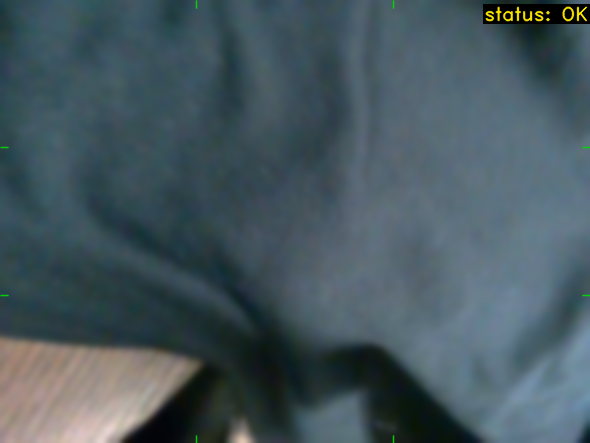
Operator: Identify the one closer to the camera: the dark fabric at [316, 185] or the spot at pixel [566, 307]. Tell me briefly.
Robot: I'd say the dark fabric at [316, 185].
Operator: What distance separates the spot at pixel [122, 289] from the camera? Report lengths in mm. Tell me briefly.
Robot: It's about 80 millimetres away.
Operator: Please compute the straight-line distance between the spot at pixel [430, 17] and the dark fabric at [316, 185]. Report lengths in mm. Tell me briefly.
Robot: I'd say 43 millimetres.
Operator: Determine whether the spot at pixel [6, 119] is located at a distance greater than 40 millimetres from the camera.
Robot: yes
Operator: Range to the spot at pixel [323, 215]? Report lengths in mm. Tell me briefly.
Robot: Around 85 millimetres.
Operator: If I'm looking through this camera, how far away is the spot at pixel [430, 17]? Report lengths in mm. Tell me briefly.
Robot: 83 millimetres from the camera.
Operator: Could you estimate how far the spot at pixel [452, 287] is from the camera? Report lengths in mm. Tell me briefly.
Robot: Looks like 98 millimetres.
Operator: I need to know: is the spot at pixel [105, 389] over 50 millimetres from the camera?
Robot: yes
